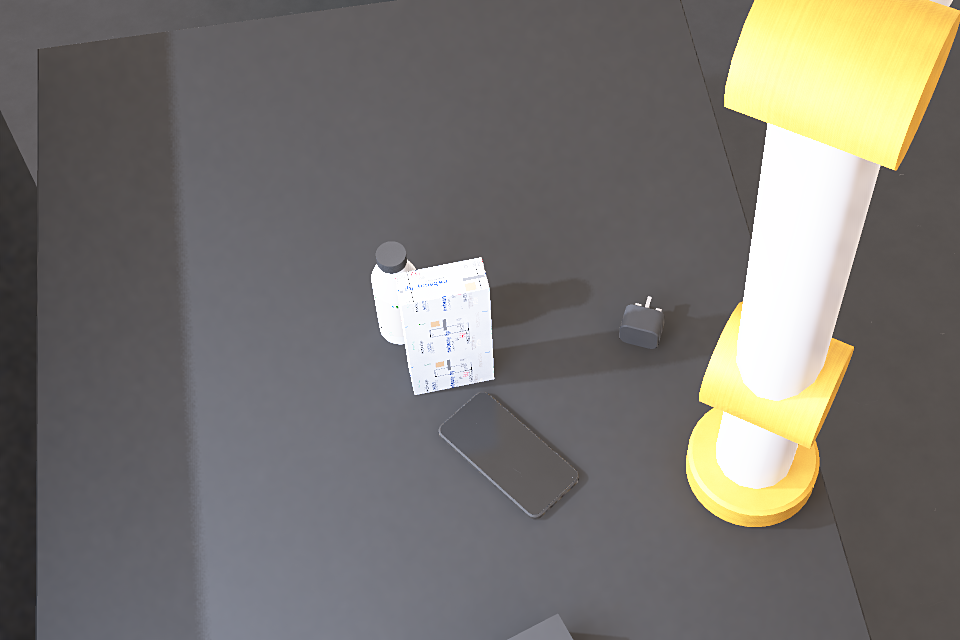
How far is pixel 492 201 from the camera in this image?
1.680m

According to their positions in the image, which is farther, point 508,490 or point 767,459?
point 508,490

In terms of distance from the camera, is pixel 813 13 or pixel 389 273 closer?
pixel 813 13

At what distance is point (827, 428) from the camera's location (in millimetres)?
2386

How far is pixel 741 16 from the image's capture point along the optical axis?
2840 millimetres

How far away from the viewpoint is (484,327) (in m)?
1.470

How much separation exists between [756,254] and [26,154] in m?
1.945

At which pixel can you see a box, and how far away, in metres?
(446, 325), 1.452 metres

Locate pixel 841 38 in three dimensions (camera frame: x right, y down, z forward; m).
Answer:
(0.200, -0.156, 0.834)

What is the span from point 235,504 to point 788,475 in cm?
54.4

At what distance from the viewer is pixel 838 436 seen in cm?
237.8

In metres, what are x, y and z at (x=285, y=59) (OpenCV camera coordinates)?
(-0.232, -0.311, 1.798)

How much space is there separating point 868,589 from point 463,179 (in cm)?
98.6

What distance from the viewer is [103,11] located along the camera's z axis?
2.901 m

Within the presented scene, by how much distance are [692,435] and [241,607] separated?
1.537 feet

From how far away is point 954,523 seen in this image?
2.296m

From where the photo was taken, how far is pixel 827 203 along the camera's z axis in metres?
0.962

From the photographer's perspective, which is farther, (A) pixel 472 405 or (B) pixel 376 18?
(B) pixel 376 18
